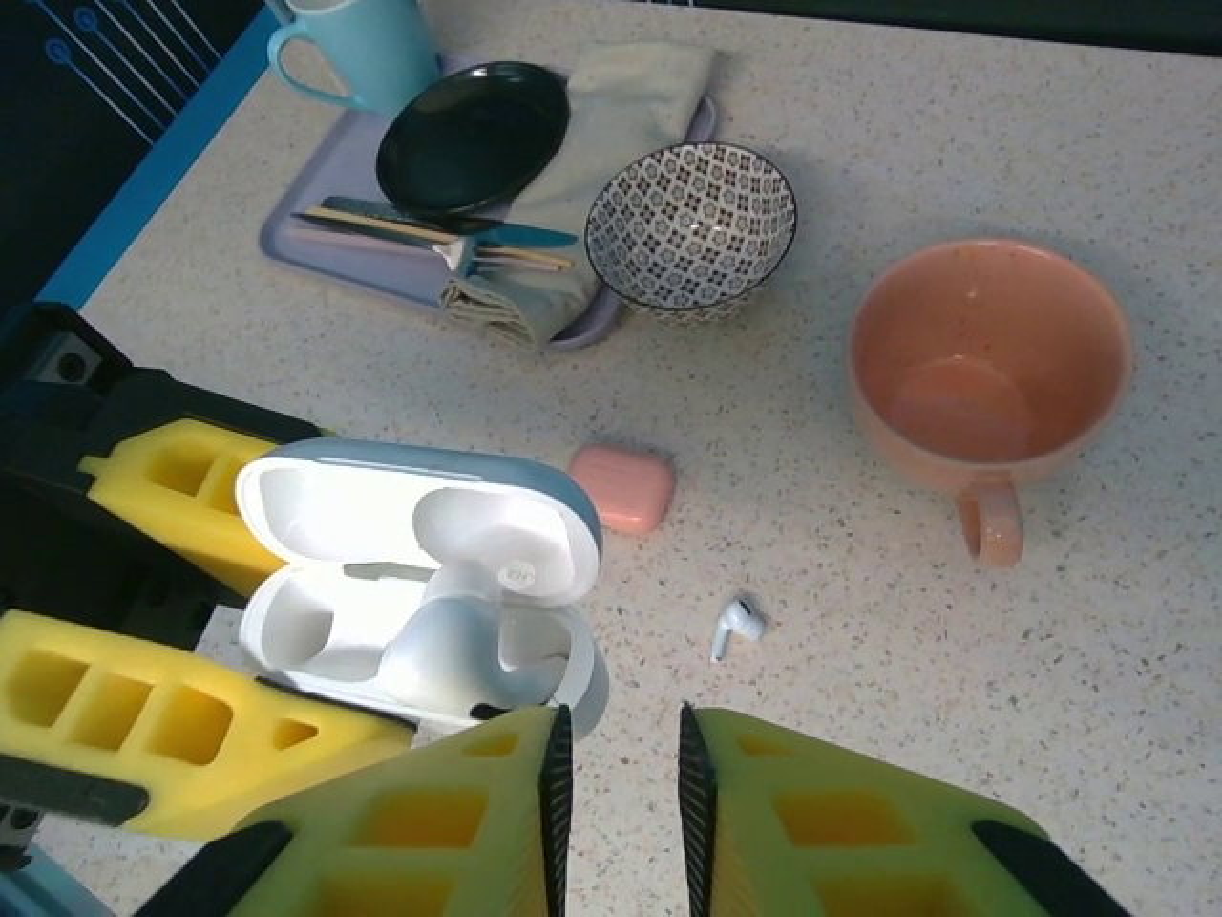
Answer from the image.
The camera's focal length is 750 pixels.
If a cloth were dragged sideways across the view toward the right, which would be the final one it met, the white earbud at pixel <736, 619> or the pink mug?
the pink mug

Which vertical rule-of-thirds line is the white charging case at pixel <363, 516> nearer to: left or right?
left

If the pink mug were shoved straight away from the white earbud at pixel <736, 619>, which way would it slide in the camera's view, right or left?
right

